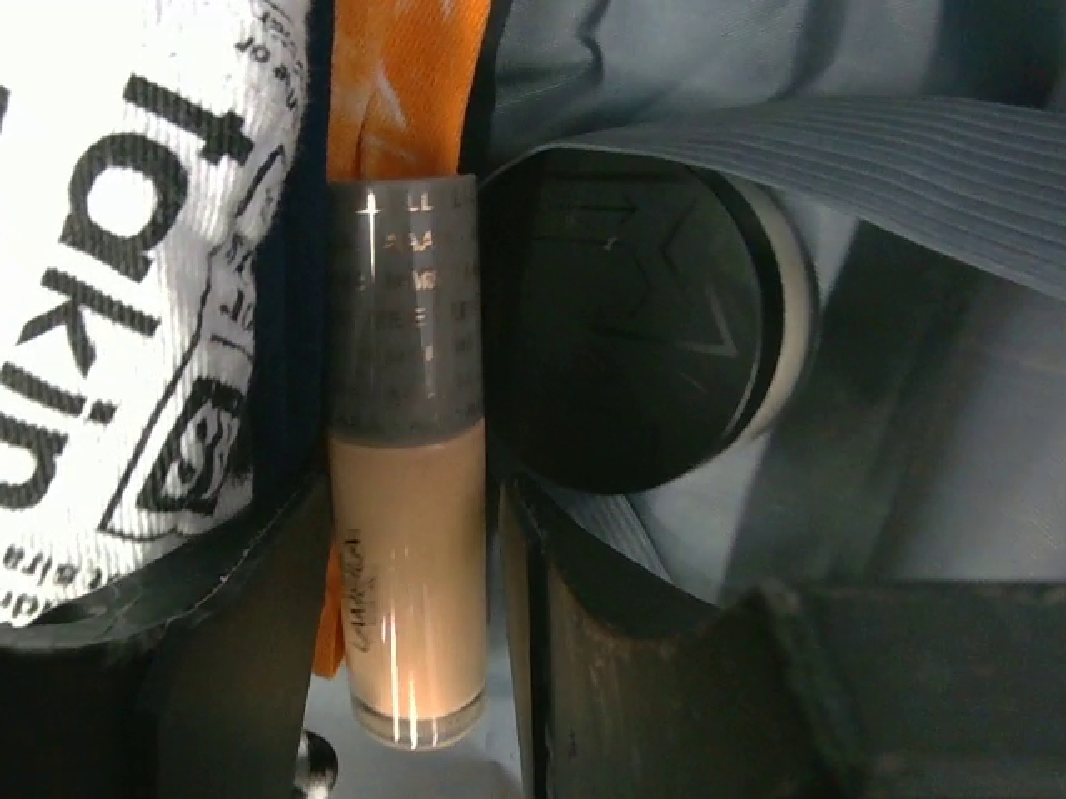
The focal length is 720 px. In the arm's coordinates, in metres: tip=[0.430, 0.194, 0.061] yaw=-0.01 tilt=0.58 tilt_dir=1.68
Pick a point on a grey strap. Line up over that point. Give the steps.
Grey strap: pixel (908, 167)
Going straight down, the gripper lands at: (412, 481)
Gap right in the picture ~ 0.071 m
Gap up in the picture ~ 0.062 m
Picture right, in the arm's axes = (cos(yaw), sin(yaw)) = (cos(-0.01), sin(-0.01)) = (1.000, -0.010)
Picture up, in the arm's axes = (-sin(yaw), cos(yaw)) = (0.010, 1.000)
Move = gap right * picture right + gap up * picture up = 0.071 * (1.000, -0.010) + 0.062 * (0.010, 1.000) = (0.072, 0.061) m
Target = tip + move = (0.430, 0.194) + (0.072, 0.061) = (0.502, 0.255) m
Length of the move = sqrt(0.072**2 + 0.061**2) = 0.094 m
Lined up before the move (within 0.02 m)? 0.094 >= 0.02, so no
